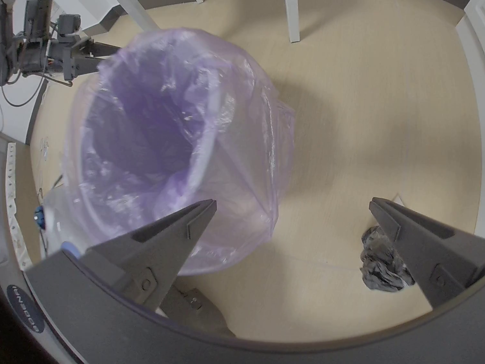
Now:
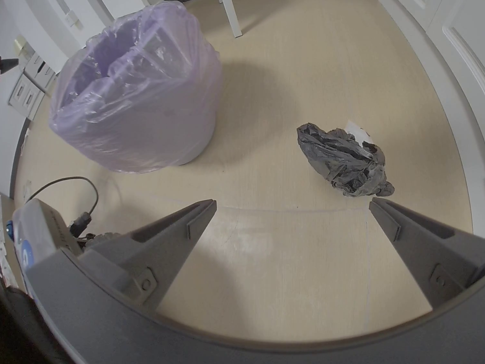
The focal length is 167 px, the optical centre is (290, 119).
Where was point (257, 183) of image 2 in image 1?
[296, 235]
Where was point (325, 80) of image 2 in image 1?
[387, 136]
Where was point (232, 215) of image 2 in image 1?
[267, 256]
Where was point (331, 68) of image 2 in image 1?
[396, 121]
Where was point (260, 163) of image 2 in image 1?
[302, 217]
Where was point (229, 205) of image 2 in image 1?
[265, 247]
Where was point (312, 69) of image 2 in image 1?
[376, 117]
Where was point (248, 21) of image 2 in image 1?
[309, 20]
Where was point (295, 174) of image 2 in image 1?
[333, 235]
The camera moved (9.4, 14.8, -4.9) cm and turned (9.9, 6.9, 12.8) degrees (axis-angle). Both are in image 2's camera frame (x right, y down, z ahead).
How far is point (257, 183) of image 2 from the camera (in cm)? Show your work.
Match in image 1: (296, 235)
Lens distortion: too large to triangulate
Estimated depth ≈ 29.2 cm
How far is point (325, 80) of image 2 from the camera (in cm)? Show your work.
Match in image 1: (387, 136)
Lens distortion: too large to triangulate
Estimated depth ≈ 39.7 cm
